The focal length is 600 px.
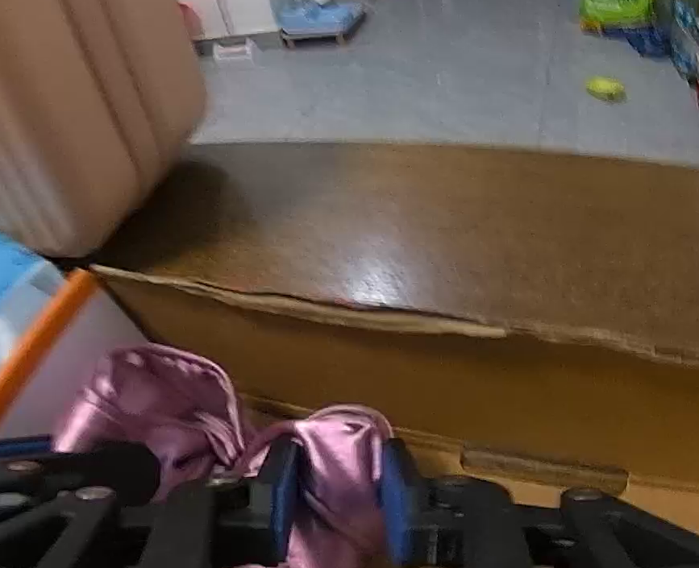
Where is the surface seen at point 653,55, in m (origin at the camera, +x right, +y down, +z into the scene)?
(1.156, -0.880, 1.962)

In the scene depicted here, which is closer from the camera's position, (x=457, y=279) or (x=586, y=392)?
(x=586, y=392)

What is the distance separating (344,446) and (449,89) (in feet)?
6.575

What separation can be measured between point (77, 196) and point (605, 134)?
5.507 ft

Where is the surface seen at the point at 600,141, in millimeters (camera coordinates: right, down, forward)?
(731, -422, 1614)

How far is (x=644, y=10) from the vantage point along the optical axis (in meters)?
1.969

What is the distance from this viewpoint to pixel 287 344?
0.619 feet

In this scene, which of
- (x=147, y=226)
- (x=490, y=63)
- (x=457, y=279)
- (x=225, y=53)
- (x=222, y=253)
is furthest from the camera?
(x=225, y=53)

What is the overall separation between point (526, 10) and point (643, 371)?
2.700 metres

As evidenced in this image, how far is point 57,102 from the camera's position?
254mm

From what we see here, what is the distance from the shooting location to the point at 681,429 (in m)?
0.155

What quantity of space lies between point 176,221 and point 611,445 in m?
0.260

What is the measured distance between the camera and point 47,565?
0.062m

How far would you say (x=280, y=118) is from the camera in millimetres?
2039

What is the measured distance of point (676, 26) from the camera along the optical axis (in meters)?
1.810

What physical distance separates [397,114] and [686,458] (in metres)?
1.853

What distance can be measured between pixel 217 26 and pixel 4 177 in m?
2.564

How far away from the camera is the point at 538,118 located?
1761mm

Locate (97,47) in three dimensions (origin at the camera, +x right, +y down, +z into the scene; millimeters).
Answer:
(-124, -119, 265)

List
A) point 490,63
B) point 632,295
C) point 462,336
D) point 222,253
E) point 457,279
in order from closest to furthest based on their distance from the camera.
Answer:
1. point 462,336
2. point 632,295
3. point 457,279
4. point 222,253
5. point 490,63

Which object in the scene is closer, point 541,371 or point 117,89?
point 541,371

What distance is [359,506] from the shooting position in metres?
0.133

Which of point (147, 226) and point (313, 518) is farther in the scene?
point (147, 226)
